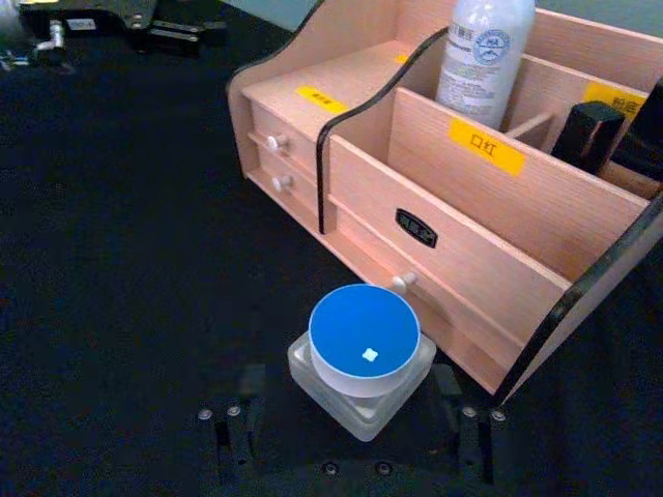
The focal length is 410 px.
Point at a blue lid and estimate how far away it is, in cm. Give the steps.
Position in the image: (363, 326)
Edges: (310, 331), (419, 331)
Size in pixels = 419 - 310 = 109 px
Real size ≈ 5.2 cm
Distance = focal length * real size / size in pixels = 410 * 5.2 / 109 = 19.6 cm
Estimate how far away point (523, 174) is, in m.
0.221
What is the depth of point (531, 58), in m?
0.251
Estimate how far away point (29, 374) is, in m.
0.243
